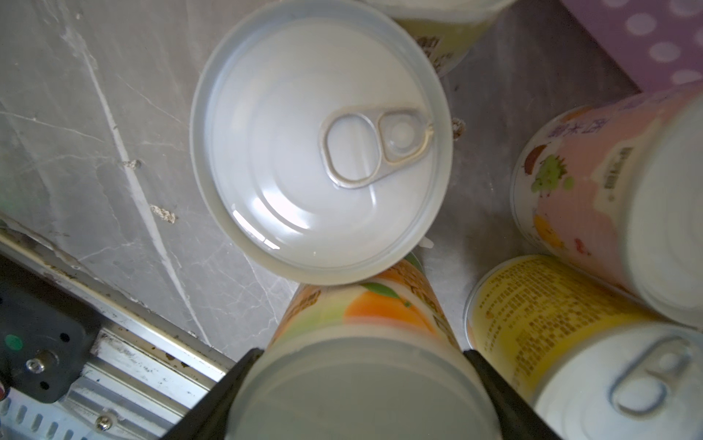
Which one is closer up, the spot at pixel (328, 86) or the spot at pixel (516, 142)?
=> The spot at pixel (328, 86).
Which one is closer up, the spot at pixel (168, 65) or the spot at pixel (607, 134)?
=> The spot at pixel (607, 134).
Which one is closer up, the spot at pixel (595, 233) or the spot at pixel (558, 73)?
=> The spot at pixel (595, 233).
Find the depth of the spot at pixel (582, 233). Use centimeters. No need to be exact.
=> 9 centimetres.
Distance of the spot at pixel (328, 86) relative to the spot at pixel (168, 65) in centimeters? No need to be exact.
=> 11 centimetres.
